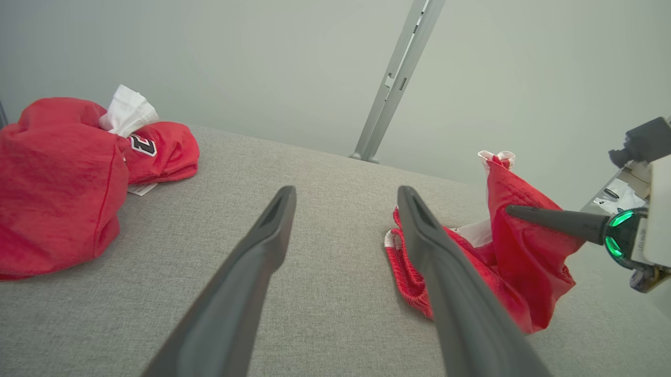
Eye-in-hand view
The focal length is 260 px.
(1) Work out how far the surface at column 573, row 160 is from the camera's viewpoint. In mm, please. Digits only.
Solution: 928
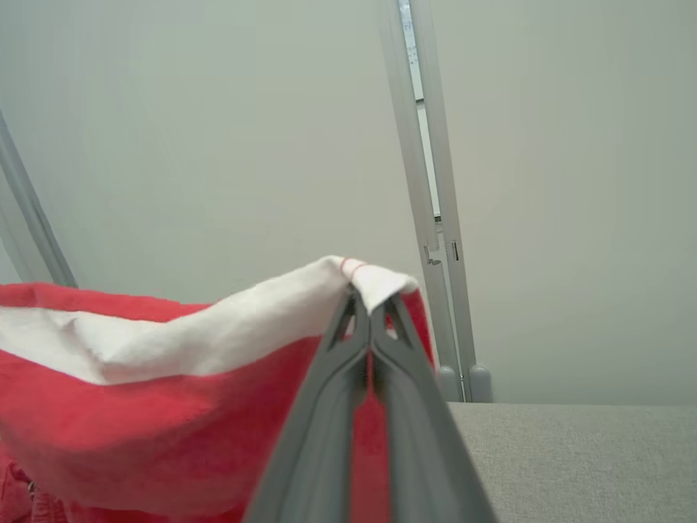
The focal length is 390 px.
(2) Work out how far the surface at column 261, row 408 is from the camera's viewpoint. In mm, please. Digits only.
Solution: 145
